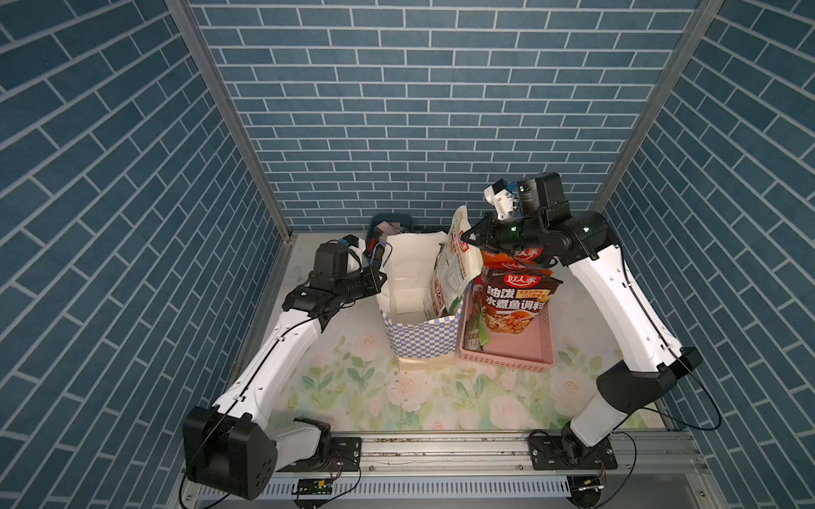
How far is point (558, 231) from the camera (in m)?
0.472
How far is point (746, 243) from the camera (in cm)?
64.7
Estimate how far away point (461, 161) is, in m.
1.023
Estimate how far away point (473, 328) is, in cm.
90.5
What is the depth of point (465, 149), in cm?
100.6
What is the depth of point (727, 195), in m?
0.687
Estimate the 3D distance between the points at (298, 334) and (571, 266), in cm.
44.1
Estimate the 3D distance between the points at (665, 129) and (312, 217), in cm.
117.3
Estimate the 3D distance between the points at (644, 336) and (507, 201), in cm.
32.4
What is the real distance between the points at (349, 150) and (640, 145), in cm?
90.7
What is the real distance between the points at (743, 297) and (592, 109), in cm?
60.6
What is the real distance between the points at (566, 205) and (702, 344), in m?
0.570
